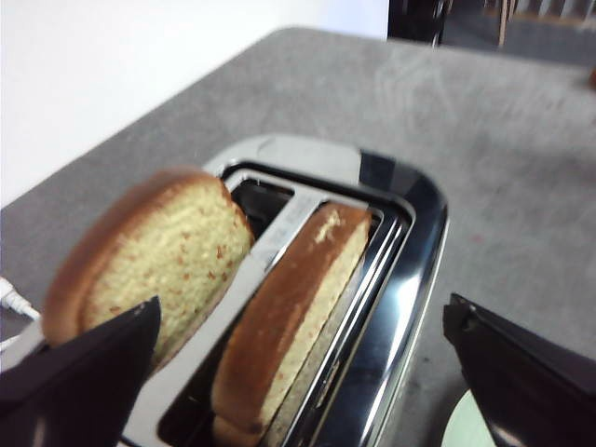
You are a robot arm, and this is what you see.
Looking through the camera, the point at 411,75 is about 73.2 centimetres away.
From the viewpoint of this photo, the point at 215,272 is 22.2 centimetres away.
Measured from the camera, the point at 308,160 is 26.7 centimetres away.
Measured from the camera, the point at 339,135 sits behind the point at 570,291 by 21.6 centimetres.
Along the camera's viewing axis, the point at 206,292 is 21.6 centimetres out.
